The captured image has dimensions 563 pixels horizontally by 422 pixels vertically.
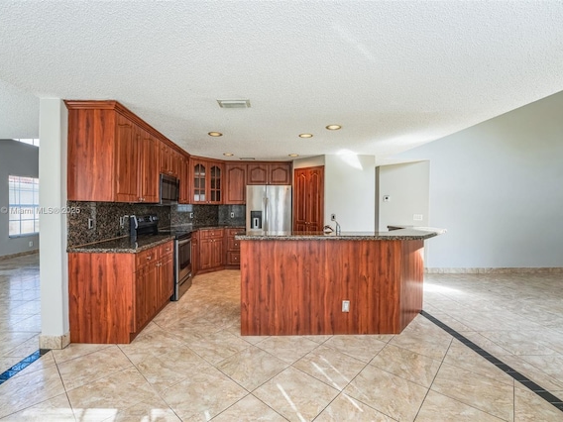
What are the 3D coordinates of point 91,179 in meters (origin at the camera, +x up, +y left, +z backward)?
(0.30, 1.84, -2.52)

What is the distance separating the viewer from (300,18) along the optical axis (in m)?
1.39

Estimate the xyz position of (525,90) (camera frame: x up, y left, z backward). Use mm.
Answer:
(1009, -2039, -2351)

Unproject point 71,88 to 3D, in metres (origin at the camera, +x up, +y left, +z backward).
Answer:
(1.02, 1.75, -2.17)

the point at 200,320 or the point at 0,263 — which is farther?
the point at 0,263

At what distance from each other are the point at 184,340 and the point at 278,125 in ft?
8.44

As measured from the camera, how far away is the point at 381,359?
2407 mm

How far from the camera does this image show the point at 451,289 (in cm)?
455

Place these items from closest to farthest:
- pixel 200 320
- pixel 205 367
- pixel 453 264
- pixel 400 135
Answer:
pixel 205 367
pixel 200 320
pixel 400 135
pixel 453 264

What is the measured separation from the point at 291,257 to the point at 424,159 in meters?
4.18

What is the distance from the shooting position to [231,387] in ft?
6.41

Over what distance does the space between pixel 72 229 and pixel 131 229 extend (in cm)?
70

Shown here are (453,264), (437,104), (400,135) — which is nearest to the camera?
(437,104)

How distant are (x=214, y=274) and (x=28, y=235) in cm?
577

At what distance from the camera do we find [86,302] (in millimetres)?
2484

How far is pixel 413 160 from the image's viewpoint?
566cm

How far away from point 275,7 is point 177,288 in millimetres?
3542

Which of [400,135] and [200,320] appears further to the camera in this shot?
[400,135]

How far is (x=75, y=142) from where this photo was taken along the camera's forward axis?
98.5 inches

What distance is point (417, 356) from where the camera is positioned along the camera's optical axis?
2.47 metres

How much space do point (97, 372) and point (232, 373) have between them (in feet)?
3.50

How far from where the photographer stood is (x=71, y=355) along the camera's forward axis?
231 cm
